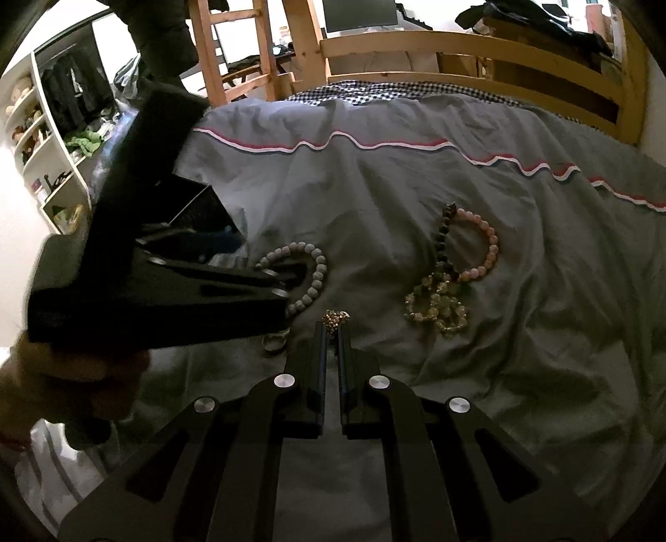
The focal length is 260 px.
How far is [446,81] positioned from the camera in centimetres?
55.2

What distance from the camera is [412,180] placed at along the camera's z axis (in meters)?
0.236

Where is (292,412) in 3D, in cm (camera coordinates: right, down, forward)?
(-1.2, 4.1, 6.5)

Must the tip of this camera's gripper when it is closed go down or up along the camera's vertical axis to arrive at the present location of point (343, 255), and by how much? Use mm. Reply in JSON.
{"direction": "up", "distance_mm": 48}

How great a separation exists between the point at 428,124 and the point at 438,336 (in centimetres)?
29.8

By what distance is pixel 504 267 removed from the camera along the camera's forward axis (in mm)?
174

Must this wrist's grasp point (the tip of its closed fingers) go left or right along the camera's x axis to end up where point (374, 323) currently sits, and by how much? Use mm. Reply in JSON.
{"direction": "right", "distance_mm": 29}

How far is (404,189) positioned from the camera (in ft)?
0.751

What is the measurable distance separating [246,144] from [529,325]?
446mm

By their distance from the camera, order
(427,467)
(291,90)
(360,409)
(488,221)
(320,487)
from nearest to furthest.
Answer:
(427,467)
(360,409)
(320,487)
(488,221)
(291,90)

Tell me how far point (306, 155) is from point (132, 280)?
0.291 meters

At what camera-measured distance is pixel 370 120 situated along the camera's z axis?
361 mm

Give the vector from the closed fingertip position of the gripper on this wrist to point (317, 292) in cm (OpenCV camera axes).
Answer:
(-1.3, -1.9, 7.3)

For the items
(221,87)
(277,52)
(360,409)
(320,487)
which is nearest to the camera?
(360,409)

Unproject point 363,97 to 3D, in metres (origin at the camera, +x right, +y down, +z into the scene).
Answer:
(0.082, -0.464, 0.580)

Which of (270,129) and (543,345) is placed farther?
(270,129)

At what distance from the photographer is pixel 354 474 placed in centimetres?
11.4

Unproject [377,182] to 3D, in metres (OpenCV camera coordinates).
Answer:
(0.044, -0.085, 0.241)

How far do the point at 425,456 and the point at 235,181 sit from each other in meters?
0.367

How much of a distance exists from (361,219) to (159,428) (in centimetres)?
24.1

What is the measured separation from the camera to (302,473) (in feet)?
0.384

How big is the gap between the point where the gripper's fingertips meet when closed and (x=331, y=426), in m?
0.061

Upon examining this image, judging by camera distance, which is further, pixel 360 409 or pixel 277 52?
pixel 277 52

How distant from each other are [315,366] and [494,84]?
0.833 m

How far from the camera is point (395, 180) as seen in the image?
0.238 metres

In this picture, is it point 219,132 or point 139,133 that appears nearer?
point 139,133

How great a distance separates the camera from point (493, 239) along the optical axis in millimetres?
185
